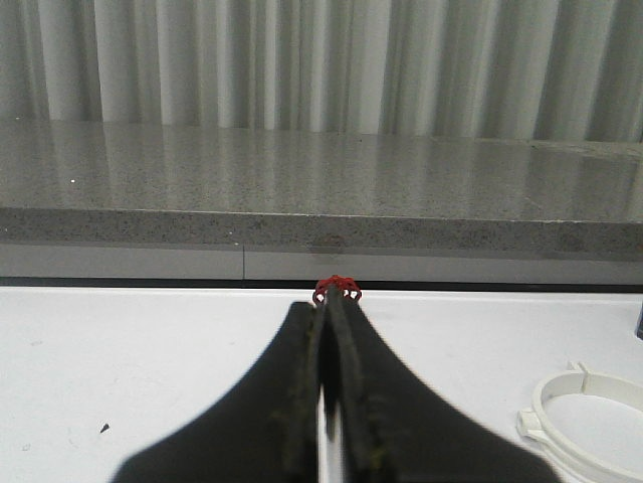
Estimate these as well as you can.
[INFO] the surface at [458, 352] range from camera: 48.4 cm
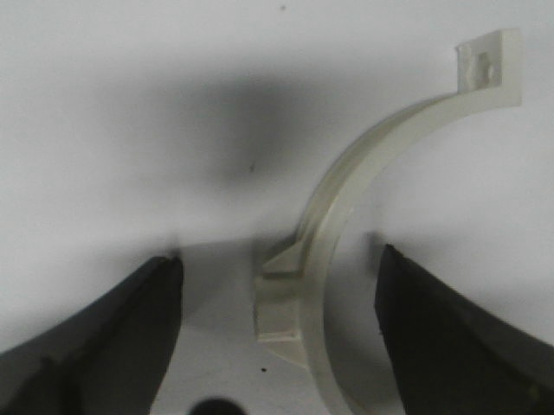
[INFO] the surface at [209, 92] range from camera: 12.4 cm
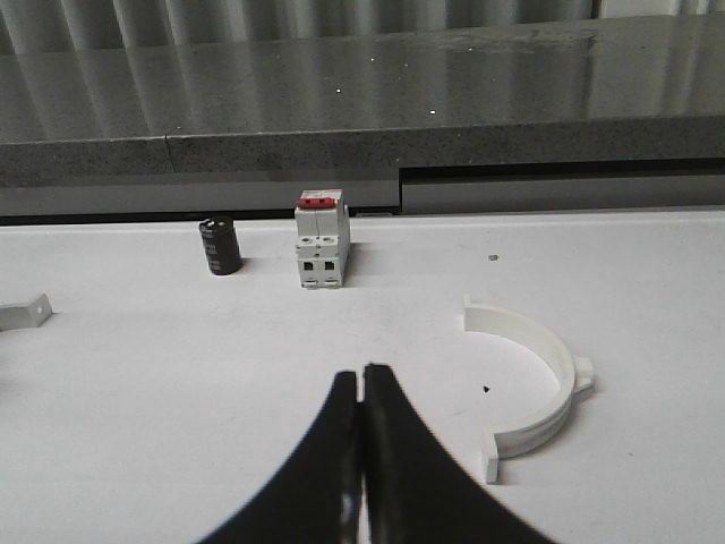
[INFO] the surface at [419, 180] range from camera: 57.3 cm
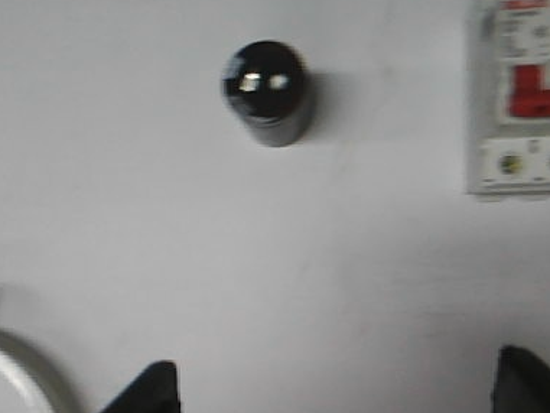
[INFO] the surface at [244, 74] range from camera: 25.3 cm
